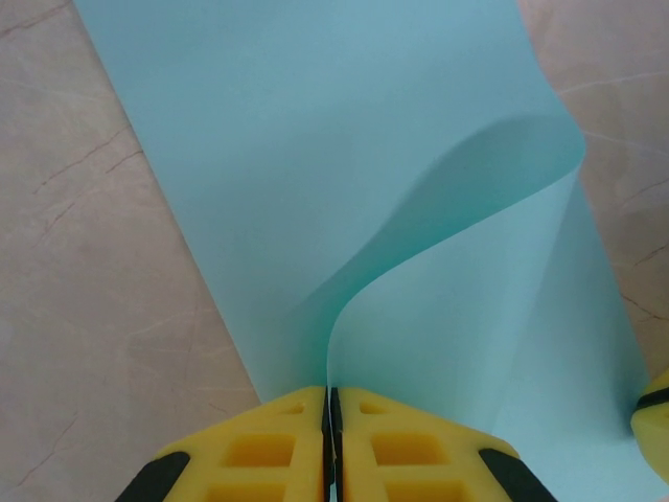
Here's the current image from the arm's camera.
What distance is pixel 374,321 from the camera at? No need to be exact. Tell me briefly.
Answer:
Depth: 10 centimeters.
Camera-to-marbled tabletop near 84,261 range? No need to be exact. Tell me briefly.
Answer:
About 8 centimeters from the camera.
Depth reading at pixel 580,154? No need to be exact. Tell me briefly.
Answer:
10 centimeters from the camera.
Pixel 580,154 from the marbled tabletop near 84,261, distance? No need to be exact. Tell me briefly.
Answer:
About 12 centimeters, straight-line.
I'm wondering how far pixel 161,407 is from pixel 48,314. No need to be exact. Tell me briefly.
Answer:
Estimated: 3 centimeters.
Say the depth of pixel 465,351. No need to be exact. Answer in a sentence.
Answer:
It's 10 centimeters away.
